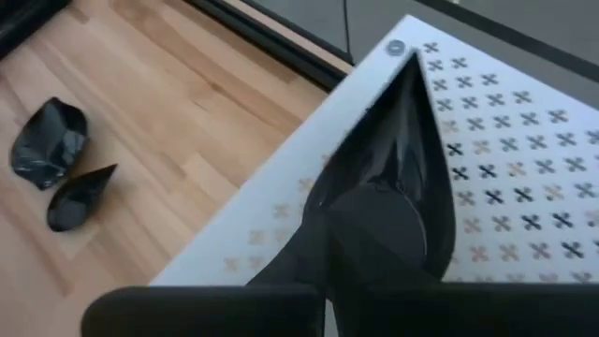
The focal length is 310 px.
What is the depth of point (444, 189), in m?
0.126
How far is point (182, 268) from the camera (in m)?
0.136
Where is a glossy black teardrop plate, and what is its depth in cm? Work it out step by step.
Location: (76, 199)
Edges: (53, 229), (98, 170)
Size in pixels = √((98 - 53)² + (229 - 170)²) = 74 px
Physical size ≈ 7.5 cm
Distance from the camera = focal length × physical size / size in pixels = 310 × 7.5 / 74 = 31.4 cm
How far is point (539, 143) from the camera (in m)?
0.130
